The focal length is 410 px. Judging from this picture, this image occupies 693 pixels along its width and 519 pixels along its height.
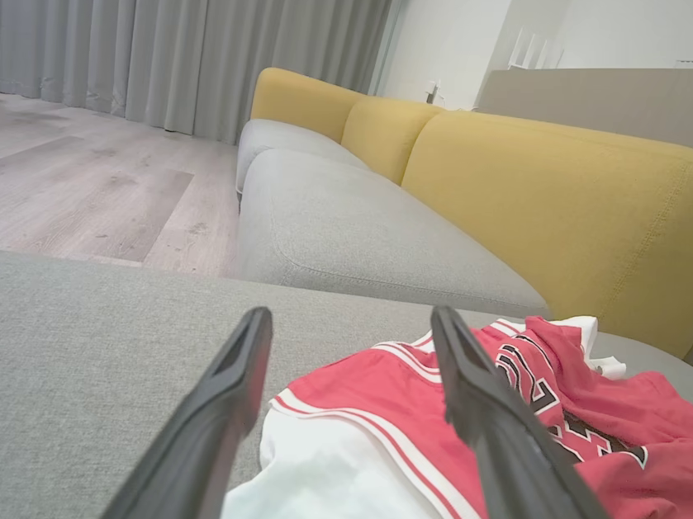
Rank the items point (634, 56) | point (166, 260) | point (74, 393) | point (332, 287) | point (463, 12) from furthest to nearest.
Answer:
1. point (463, 12)
2. point (634, 56)
3. point (166, 260)
4. point (332, 287)
5. point (74, 393)

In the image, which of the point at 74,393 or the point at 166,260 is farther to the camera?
the point at 166,260

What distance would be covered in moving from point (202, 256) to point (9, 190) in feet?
2.427

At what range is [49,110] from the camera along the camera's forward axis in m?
2.775

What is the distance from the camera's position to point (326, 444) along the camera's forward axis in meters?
0.200

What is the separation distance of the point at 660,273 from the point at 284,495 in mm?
792

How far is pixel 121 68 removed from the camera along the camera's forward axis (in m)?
3.132

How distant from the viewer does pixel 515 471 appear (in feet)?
0.200

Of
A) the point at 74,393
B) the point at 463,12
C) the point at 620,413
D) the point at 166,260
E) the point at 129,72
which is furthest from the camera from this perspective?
the point at 129,72

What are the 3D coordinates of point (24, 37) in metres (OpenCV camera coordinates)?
(-2.311, -1.600, 2.911)

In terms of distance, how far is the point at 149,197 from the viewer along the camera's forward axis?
171.0 centimetres

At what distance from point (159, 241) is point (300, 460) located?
129.6 centimetres

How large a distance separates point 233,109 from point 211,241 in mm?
2329

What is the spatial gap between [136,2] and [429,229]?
3.238 m

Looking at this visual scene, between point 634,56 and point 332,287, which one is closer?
point 332,287

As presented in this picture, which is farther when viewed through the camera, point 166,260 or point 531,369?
point 166,260

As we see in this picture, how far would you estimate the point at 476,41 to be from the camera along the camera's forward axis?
1968 millimetres

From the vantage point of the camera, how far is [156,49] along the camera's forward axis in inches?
122.60

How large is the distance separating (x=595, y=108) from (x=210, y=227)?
1.363 m

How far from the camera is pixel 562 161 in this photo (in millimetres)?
899

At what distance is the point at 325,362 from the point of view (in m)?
0.302

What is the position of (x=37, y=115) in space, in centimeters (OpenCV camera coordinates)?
(-193.2, -90.2, 254.0)

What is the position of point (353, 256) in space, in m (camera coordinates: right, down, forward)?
(0.011, -0.005, 0.667)
